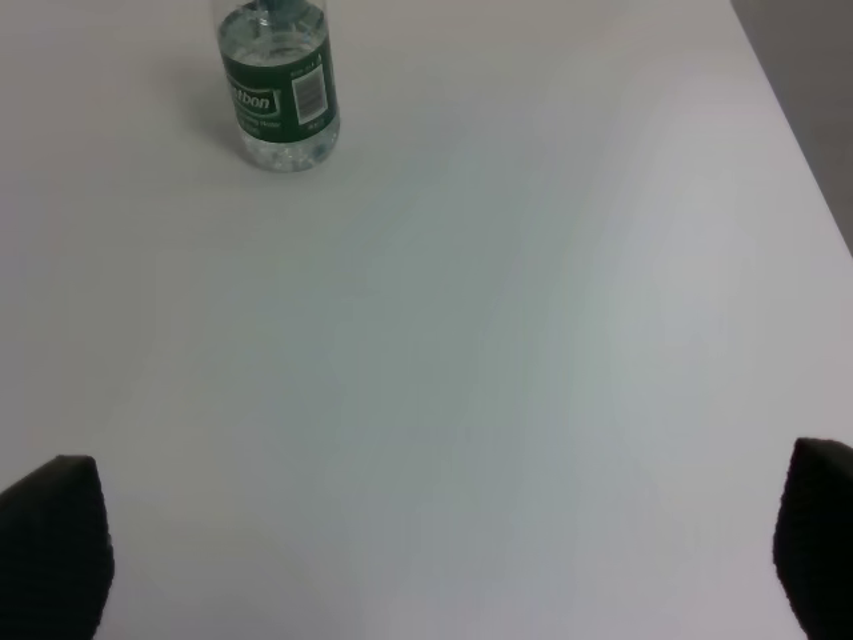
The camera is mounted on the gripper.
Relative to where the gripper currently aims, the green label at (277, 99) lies 84 millimeters left and 19 millimeters up.
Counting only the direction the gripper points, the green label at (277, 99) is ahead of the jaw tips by 362 millimeters.
